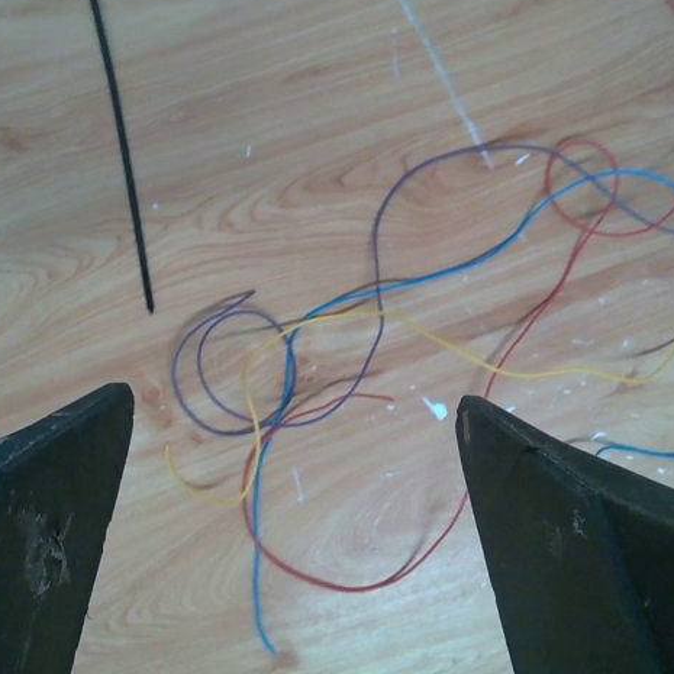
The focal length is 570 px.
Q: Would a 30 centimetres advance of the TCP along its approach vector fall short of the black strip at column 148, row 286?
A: No
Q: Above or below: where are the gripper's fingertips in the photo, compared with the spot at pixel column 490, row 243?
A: The gripper's fingertips appear below the spot at pixel column 490, row 243 in the photo.
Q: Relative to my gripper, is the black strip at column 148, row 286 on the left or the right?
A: Left, judging by the image.
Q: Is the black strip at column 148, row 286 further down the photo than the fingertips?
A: No.
